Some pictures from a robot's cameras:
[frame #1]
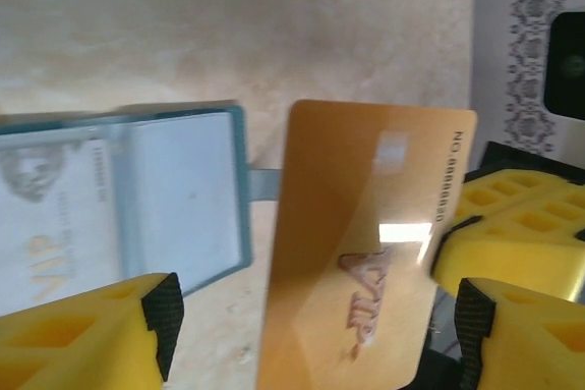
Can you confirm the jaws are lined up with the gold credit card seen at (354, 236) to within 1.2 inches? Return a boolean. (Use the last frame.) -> True
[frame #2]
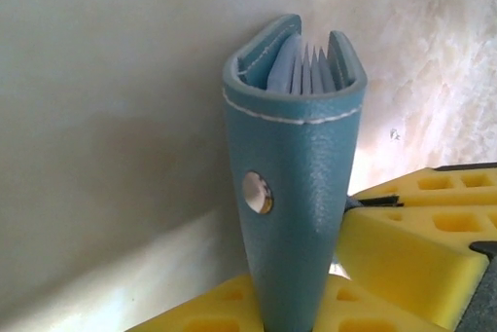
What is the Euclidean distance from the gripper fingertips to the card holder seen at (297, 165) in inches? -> Approx. 2 inches
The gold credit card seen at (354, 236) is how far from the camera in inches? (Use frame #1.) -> Approx. 4 inches
